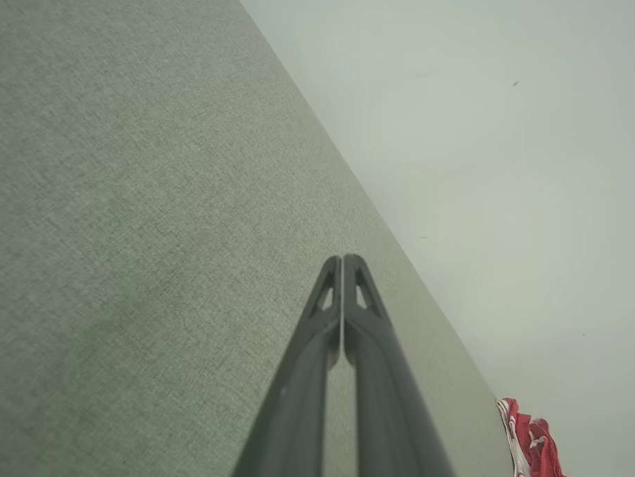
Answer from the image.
At what distance from the camera does the spot at pixel 270,103 appear?
[A] 33.9 cm [B] 60.6 cm
Answer: A
If you measured from the camera, how much farther would the spot at pixel 76,147 be than the spot at pixel 37,270?
[A] 3.1 cm [B] 1.7 cm [C] 0.9 cm [D] 5.6 cm
Answer: A
So is the spot at pixel 235,180 further from the camera than 10 cm, would you say?
[A] No [B] Yes
Answer: B
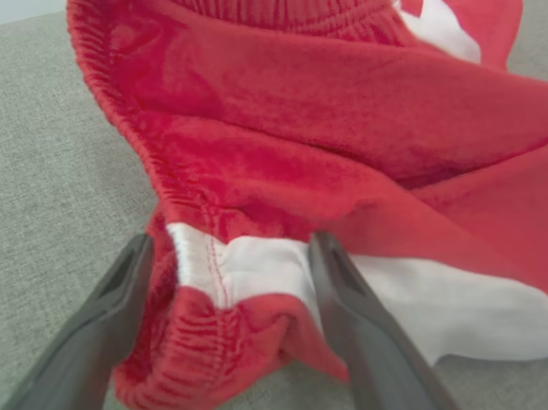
At what distance from the camera does the spot at pixel 436,14 appear?
[A] 18.9 cm [B] 37.6 cm [C] 9.4 cm
Answer: A
So is the spot at pixel 190,104 further from the camera than 20 cm, would you say?
[A] Yes [B] No
Answer: B
